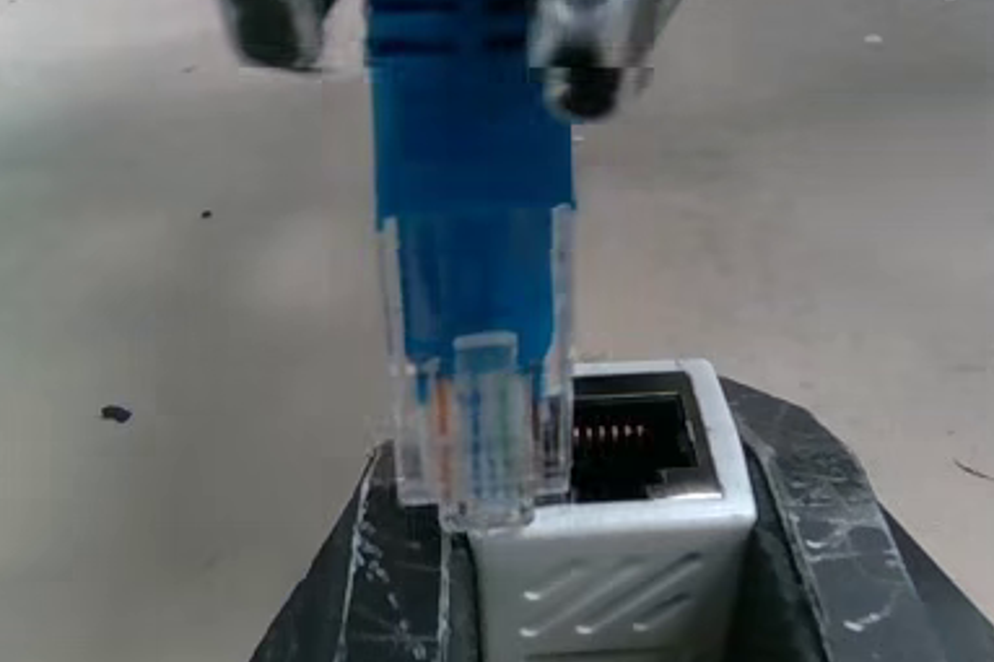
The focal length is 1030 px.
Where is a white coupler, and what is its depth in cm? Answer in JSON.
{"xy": [611, 569], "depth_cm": 7.2}
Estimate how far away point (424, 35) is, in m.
0.061
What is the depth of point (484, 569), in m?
0.072
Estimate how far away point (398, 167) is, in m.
0.062
